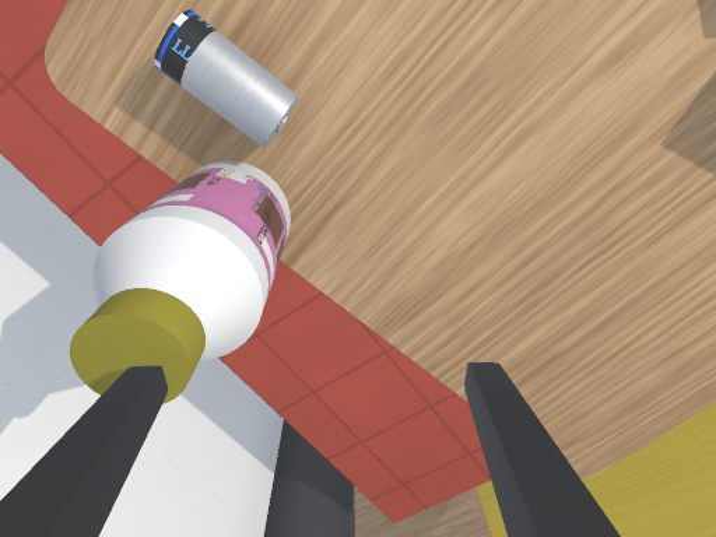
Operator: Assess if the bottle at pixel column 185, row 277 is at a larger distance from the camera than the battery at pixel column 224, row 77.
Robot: No
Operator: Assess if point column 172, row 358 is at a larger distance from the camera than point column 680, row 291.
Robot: No
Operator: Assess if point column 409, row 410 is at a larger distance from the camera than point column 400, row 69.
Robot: Yes
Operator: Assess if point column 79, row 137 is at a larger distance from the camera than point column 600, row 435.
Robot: No
